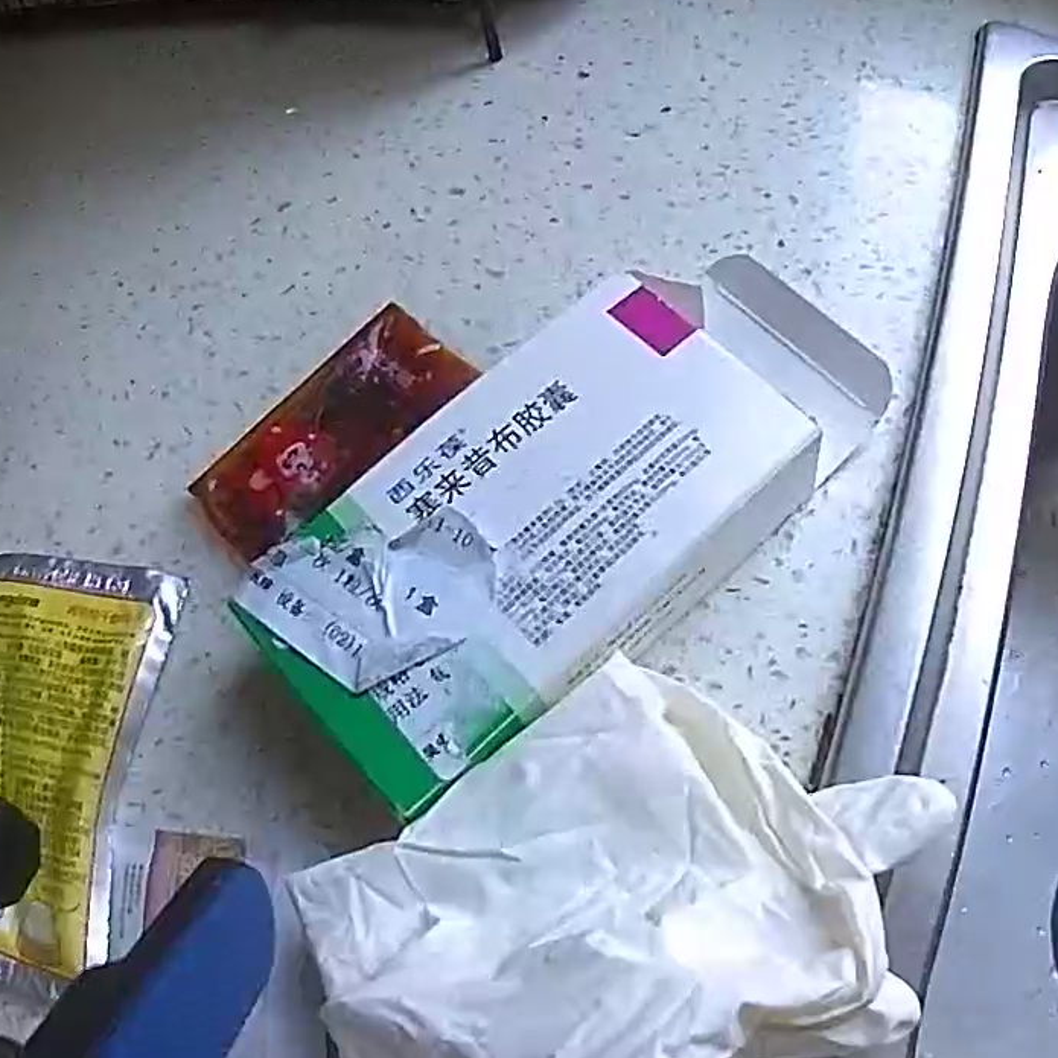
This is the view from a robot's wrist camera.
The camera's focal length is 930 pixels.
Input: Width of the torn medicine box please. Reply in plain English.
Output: It's about 62 mm across.
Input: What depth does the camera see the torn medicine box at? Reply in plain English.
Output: That's 172 mm.
